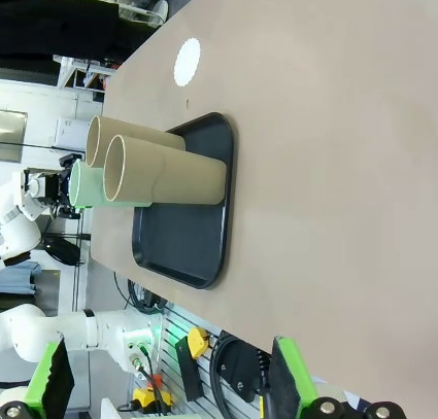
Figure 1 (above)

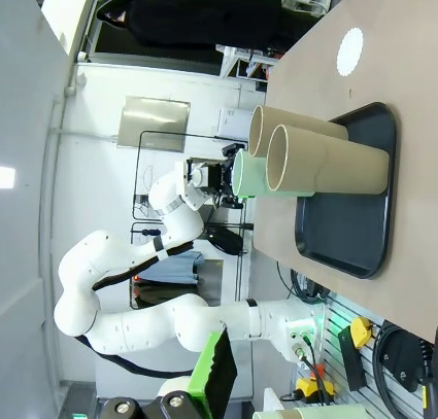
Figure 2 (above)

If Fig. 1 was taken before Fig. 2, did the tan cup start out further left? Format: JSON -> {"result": "yes"}
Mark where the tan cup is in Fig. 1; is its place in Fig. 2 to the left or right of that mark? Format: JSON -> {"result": "right"}
